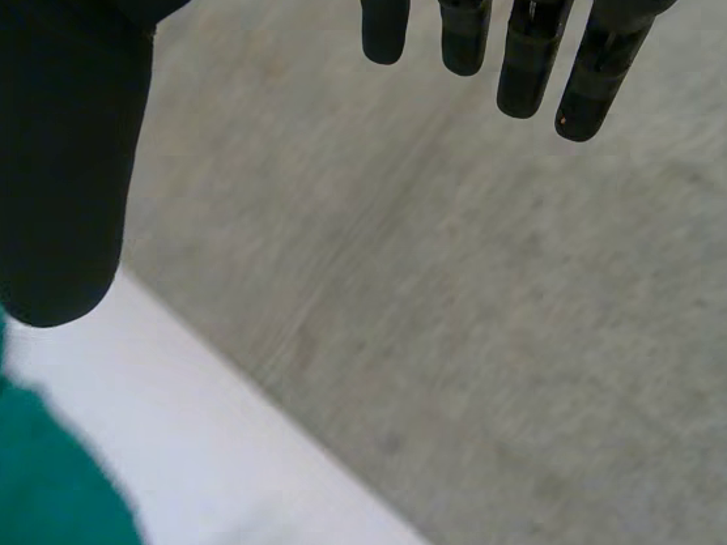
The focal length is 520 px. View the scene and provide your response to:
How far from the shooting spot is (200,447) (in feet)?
1.983

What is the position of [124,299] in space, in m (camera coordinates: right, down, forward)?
(-0.356, 0.041, 0.767)

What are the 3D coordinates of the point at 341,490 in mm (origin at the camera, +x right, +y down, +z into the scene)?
(-28, 284, 677)

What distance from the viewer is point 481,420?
0.669 m

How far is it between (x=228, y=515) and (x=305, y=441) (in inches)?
7.53

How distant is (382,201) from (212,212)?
274 mm

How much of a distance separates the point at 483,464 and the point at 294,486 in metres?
0.240

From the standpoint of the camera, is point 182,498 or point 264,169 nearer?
point 182,498

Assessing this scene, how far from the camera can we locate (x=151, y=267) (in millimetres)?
829

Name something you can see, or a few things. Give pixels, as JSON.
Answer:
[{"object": "towel", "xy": [13, 495]}]

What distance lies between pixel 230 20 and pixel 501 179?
49.7cm

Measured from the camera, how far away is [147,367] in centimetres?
67.1

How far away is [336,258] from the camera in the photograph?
0.735 m

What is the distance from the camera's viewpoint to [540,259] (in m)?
0.653

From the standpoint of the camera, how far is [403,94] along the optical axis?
712 millimetres

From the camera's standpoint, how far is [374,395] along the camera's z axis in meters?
0.713
